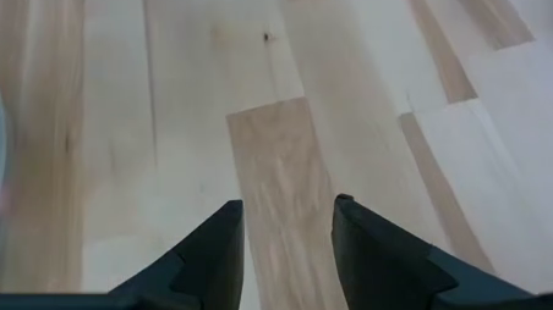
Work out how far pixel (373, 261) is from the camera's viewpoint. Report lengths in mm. 79
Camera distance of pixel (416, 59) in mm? 229
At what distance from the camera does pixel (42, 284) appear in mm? 194
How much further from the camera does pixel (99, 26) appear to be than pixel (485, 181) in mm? 68
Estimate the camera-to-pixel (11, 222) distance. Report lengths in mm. 210
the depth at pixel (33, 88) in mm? 248
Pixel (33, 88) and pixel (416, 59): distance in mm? 240
